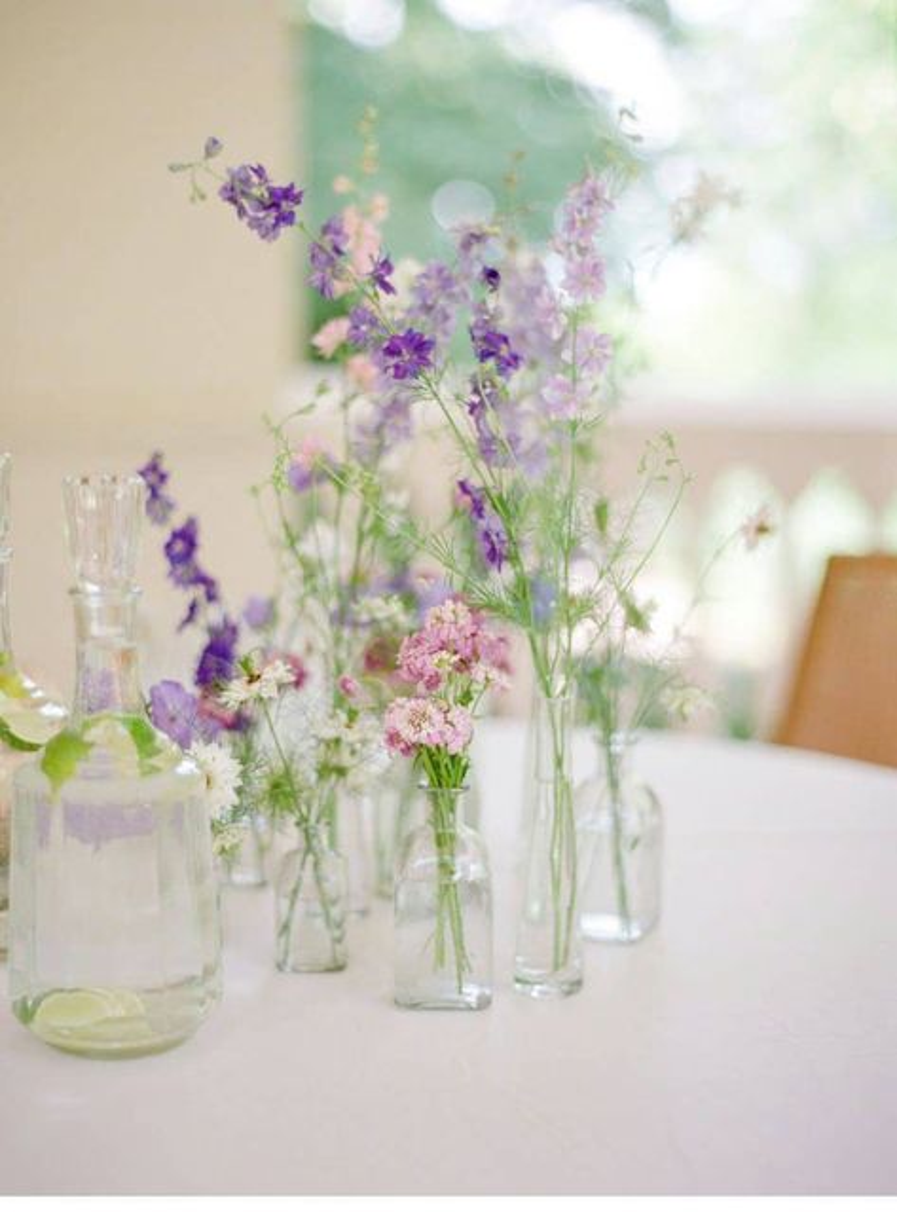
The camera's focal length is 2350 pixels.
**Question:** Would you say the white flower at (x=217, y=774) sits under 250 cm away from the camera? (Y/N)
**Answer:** Y

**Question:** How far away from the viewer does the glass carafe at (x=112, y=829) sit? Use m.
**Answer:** 1.145 m

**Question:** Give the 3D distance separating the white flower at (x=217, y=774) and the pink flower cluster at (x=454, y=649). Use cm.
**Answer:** 13.7 cm

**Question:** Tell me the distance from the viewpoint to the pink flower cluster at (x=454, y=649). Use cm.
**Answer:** 119.4 cm

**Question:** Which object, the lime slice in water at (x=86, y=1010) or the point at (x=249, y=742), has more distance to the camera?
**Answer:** the point at (x=249, y=742)

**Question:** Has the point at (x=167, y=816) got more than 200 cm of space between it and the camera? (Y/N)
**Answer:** N

